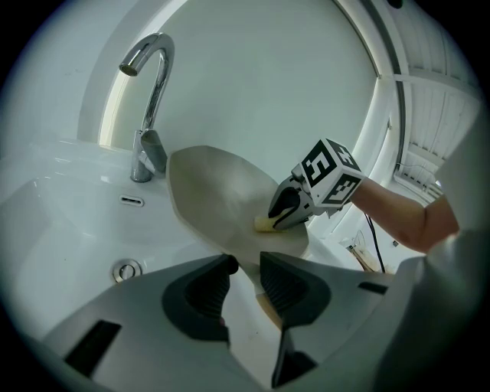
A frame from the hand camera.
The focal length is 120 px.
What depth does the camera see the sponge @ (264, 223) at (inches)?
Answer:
10.4 in
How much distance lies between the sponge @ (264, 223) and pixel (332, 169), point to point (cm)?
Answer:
18.4 cm
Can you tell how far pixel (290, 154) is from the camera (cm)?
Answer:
56.3 cm
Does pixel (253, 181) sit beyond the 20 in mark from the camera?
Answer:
no
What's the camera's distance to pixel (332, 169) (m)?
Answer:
0.118 m
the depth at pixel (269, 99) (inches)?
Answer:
15.5 in
